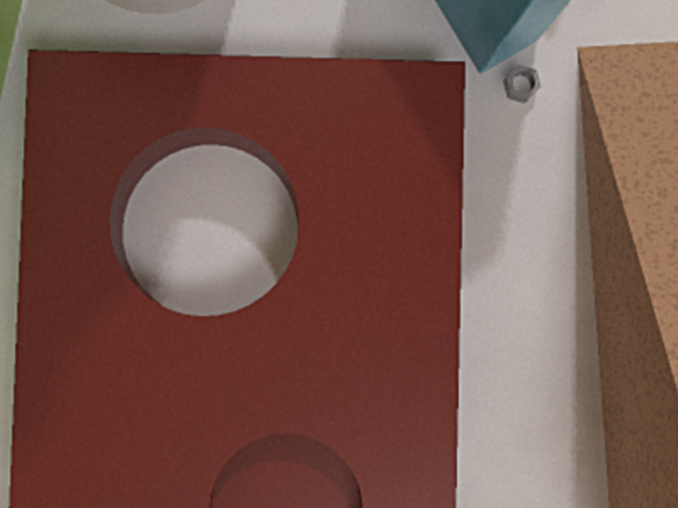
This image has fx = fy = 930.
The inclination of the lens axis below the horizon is 83 degrees.
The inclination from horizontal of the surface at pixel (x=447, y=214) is 0 degrees.
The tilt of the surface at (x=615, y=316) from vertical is 0 degrees.
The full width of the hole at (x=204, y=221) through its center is 5.5 cm.
